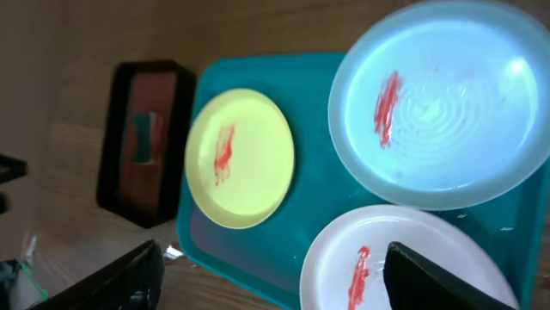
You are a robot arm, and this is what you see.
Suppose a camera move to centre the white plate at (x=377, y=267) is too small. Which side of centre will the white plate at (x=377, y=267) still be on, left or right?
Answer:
Right.
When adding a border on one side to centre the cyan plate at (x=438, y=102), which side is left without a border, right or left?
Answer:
Left.
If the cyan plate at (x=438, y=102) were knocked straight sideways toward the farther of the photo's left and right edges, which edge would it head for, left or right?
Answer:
Left.
